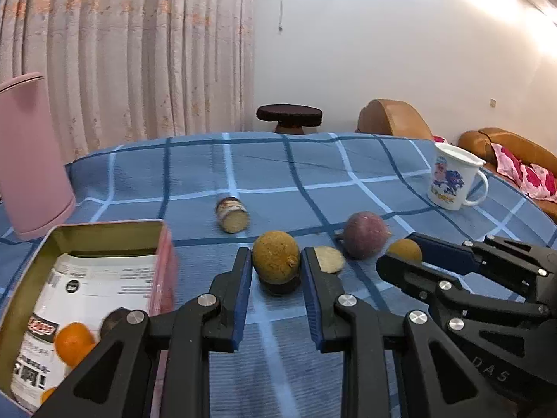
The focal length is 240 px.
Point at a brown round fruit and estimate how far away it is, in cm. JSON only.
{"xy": [274, 250], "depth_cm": 11.1}
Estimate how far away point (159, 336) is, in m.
0.062
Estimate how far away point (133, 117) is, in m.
1.081
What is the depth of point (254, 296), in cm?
19.3
